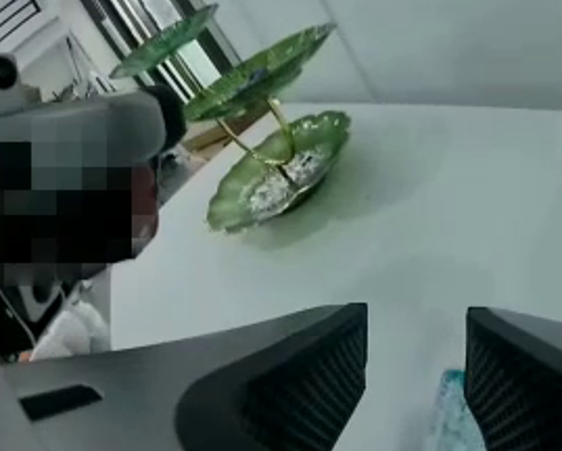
[INFO] range the surface at [433, 3] to the surface at [218, 46] (cm): 159.8
[INFO] the surface at [433, 3] camera distance (cm): 36.7
[INFO] distance from camera to the surface at [397, 24] (cm): 44.9
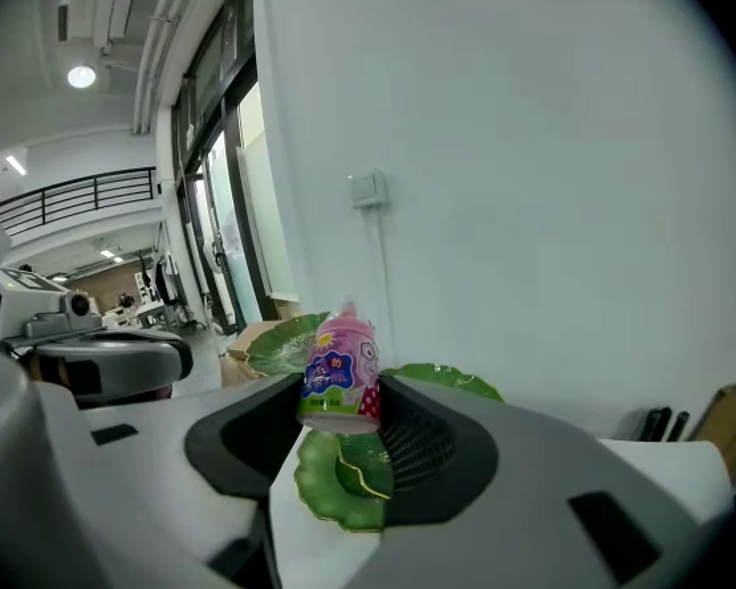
[INFO] range the surface at [281, 191] to the pink bottle at [340, 370] (cm): 71.7
[INFO] the surface at [157, 287] camera distance (cm): 247.7
[INFO] distance from camera to the pink bottle at [340, 370] (cm): 8.7
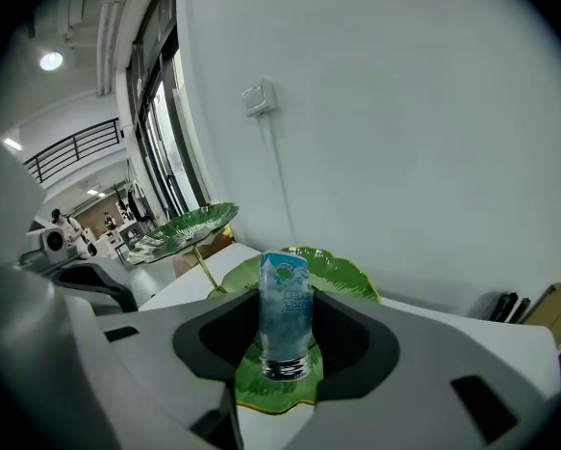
[INFO] range the blue label at [288, 306] to the surface at [280, 145] (cm): 41.4
[INFO] the blue label at [288, 306] camera distance (cm): 8.8
[INFO] distance from camera to the surface at [349, 142] (cm): 28.1
